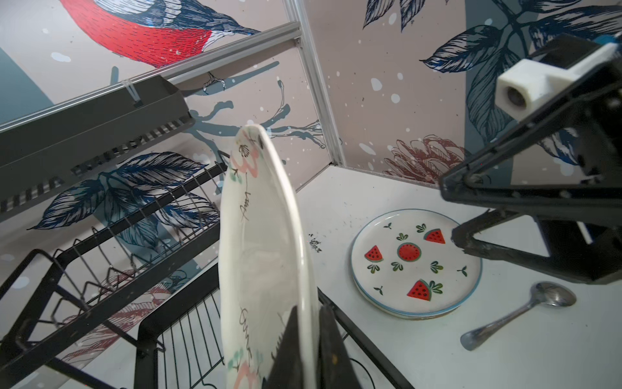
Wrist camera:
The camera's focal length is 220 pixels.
From this vantage point, how far off is the point at (436, 334), in cm?

about 30.8 cm

From this vantage point, how far off is the point at (423, 166), in cm?

about 60.2 cm

From this vantage point, how far off is the point at (113, 208), in cm?

about 48.7 cm

From this vantage point, how far off is the point at (444, 243), in cm?

about 38.8 cm

From this vantage point, how far off is the point at (538, 189), in cm?

about 9.6 cm

From this vantage point, how far off is the point at (437, 14), in cm?

about 39.3 cm

Camera distance of the point at (490, 296), in cm?

about 32.2 cm

